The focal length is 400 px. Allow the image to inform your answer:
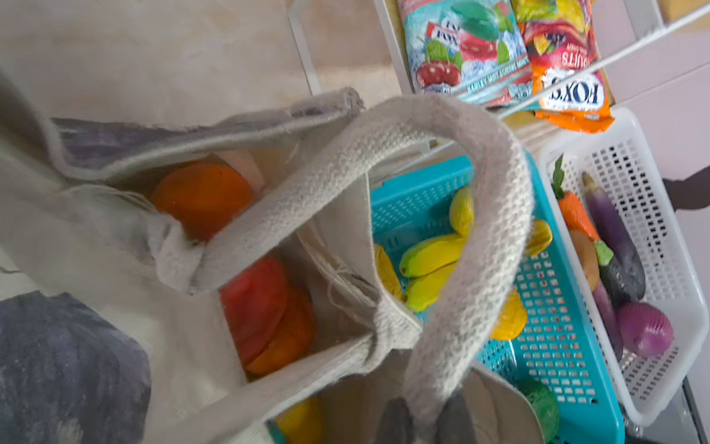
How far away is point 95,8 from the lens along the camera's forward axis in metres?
0.377

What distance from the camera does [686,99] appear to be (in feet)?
1.814

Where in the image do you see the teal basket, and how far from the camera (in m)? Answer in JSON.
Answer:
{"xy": [575, 411], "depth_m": 0.467}

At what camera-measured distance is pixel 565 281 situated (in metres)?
0.433

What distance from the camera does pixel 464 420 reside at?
0.080 m

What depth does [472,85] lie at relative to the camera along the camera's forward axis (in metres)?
0.289

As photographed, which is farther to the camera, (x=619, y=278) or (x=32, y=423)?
(x=619, y=278)

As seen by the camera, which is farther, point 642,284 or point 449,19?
point 642,284

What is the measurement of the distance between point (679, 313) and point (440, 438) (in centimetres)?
71.4

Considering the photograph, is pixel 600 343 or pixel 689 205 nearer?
pixel 600 343

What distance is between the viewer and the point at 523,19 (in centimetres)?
34.4

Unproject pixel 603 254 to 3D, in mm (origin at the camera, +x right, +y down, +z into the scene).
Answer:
(365, 45, 537)

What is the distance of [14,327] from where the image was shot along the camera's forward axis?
213 mm

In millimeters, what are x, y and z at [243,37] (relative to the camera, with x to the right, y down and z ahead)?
(-111, -180, 427)

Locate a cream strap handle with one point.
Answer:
[489, 227]

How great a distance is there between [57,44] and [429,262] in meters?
0.370

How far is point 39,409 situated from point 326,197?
0.630ft

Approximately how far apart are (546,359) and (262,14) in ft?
1.655

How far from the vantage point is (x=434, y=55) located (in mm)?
282
